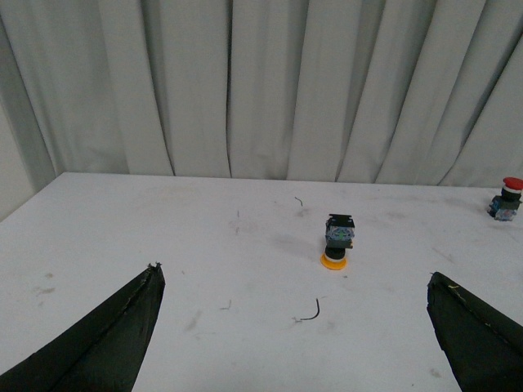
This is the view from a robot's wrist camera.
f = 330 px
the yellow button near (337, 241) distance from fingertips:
36.6 cm.
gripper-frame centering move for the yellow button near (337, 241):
9.7 cm to the right, 20.6 cm down.
